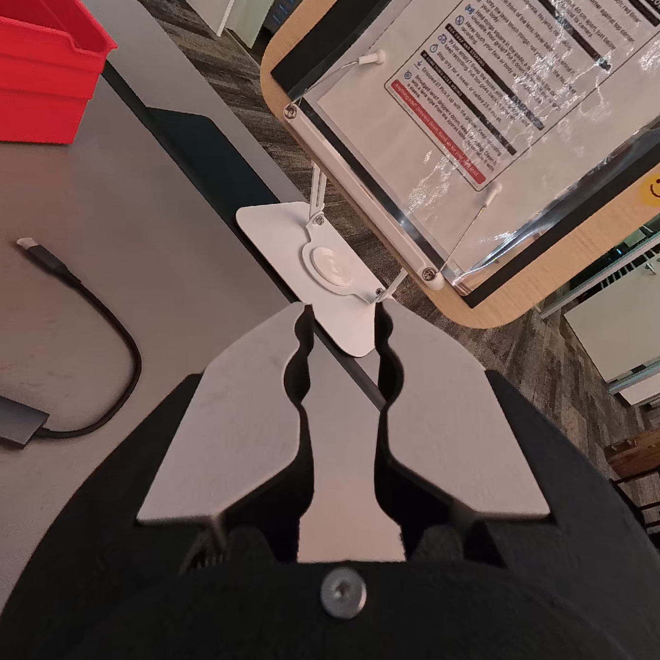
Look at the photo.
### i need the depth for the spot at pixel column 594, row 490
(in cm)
6.5 cm.

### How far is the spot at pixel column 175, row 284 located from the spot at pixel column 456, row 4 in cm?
33.0 cm.

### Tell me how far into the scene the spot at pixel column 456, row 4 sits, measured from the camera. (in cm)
30.4 cm.

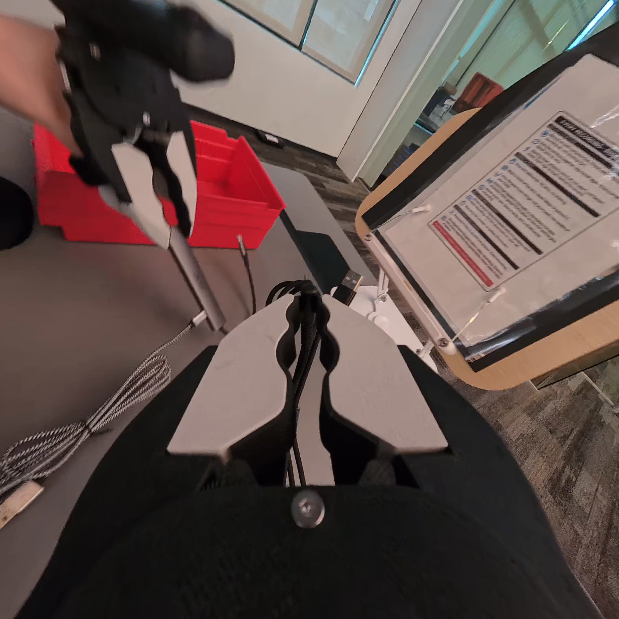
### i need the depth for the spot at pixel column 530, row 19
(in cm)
322.3 cm.

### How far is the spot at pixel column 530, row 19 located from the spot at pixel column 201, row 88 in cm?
381.0 cm.

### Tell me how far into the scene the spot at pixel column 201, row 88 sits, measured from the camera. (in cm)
237.5 cm.

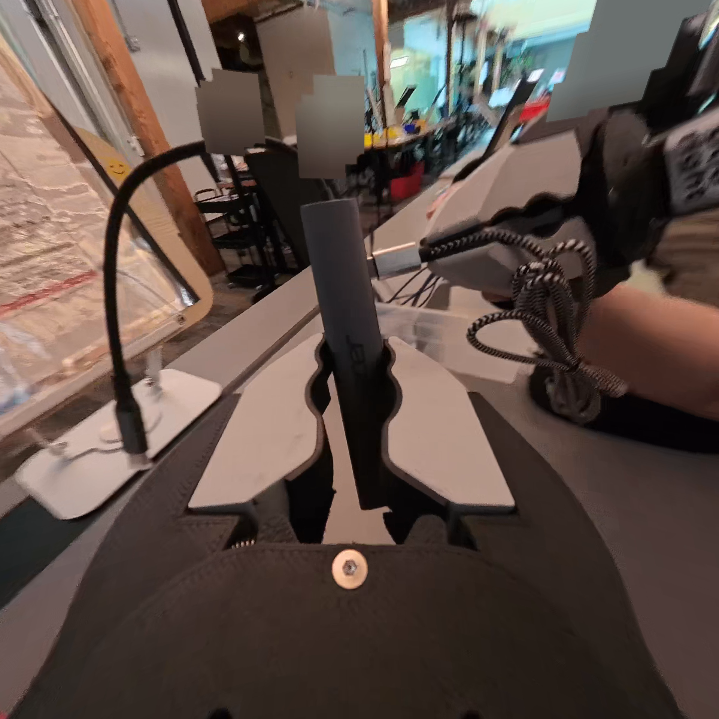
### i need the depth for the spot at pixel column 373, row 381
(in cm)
11.7 cm.

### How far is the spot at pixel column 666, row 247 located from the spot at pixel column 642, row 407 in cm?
272.3 cm.

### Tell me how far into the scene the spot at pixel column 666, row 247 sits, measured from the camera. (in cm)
211.9 cm.

